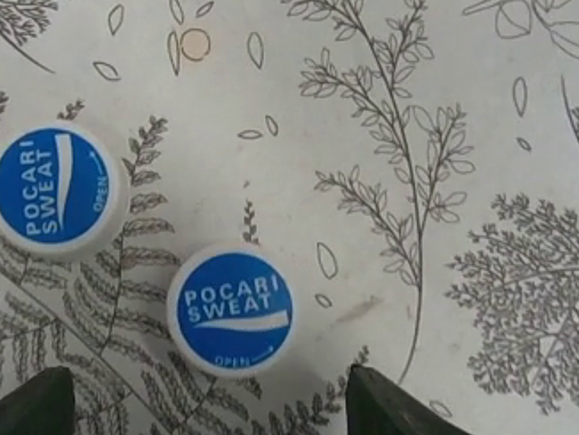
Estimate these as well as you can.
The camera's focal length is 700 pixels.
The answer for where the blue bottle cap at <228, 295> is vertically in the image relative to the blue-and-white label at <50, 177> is down.
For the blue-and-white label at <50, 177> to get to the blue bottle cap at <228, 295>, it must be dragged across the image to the right.
